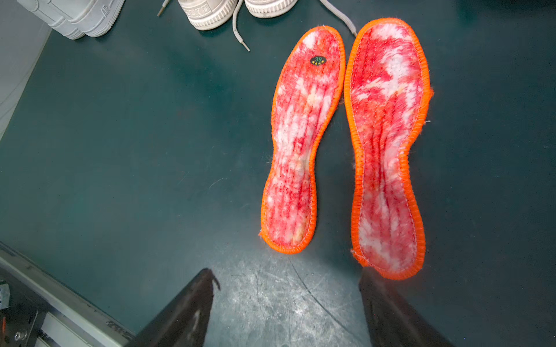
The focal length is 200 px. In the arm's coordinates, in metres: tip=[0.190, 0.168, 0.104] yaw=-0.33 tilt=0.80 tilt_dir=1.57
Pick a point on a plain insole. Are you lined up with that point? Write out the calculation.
Plain insole: at (388, 149)
Spot straight below the gripper: (320, 258)
Offset right in the picture ~ 0.068 m
Offset up in the picture ~ 0.089 m
Picture right, in the arm's axes = (cos(yaw), sin(yaw)) = (cos(-0.33), sin(-0.33)) = (0.946, -0.324)
Picture up, in the arm's axes = (-sin(yaw), cos(yaw)) = (0.324, 0.946)
Move = offset right * picture right + offset up * picture up = 0.068 * (0.946, -0.324) + 0.089 * (0.324, 0.946) = (0.093, 0.062) m
Target = tip + move = (0.190, 0.168) + (0.093, 0.062) = (0.283, 0.230) m
Length of the move = sqrt(0.093**2 + 0.062**2) = 0.112 m
Lined up (within 0.02 m)? 0.112 >= 0.02, so no
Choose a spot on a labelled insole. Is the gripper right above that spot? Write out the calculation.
Labelled insole: at (293, 144)
Spot straight below the gripper: (320, 258)
Offset right in the picture ~ -0.019 m
Offset up in the picture ~ 0.105 m
Picture right, in the arm's axes = (cos(yaw), sin(yaw)) = (cos(-0.33), sin(-0.33)) = (0.946, -0.324)
Picture up, in the arm's axes = (-sin(yaw), cos(yaw)) = (0.324, 0.946)
Move = offset right * picture right + offset up * picture up = -0.019 * (0.946, -0.324) + 0.105 * (0.324, 0.946) = (0.016, 0.105) m
Target = tip + move = (0.190, 0.168) + (0.016, 0.105) = (0.206, 0.273) m
Length of the move = sqrt(0.016**2 + 0.105**2) = 0.106 m
Lined up (within 0.02 m)? 0.106 >= 0.02, so no
